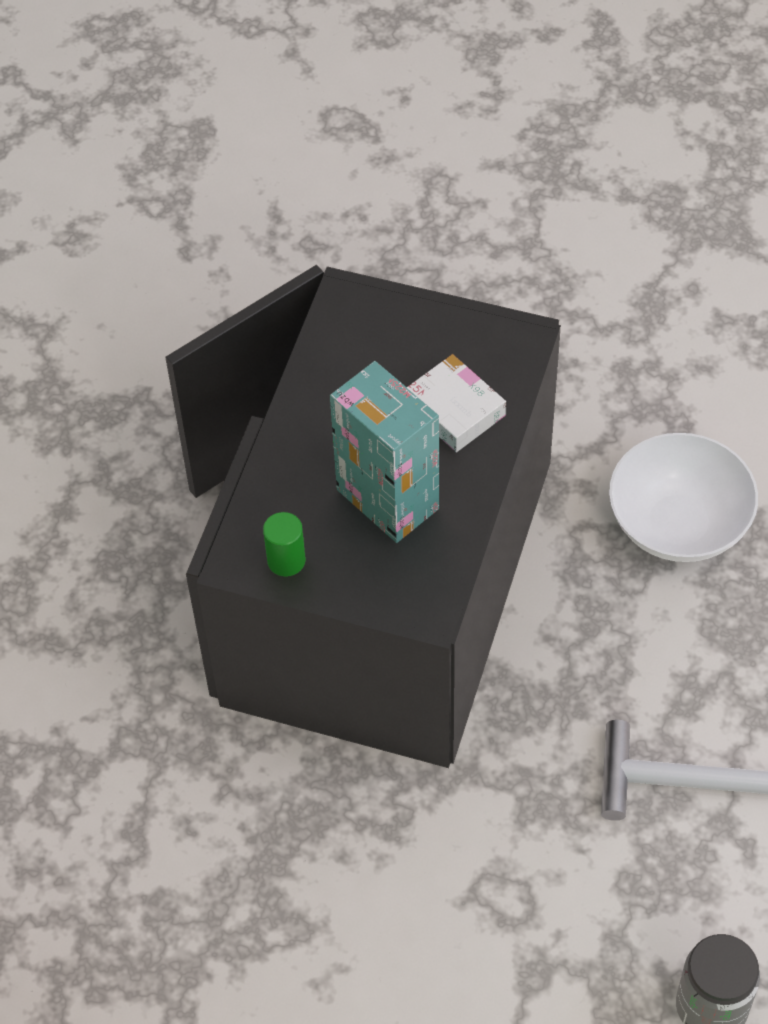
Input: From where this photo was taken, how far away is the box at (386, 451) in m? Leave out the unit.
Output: 2.11
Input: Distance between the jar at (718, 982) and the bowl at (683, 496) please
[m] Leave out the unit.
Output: 0.65
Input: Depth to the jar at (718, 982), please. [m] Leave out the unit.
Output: 2.15
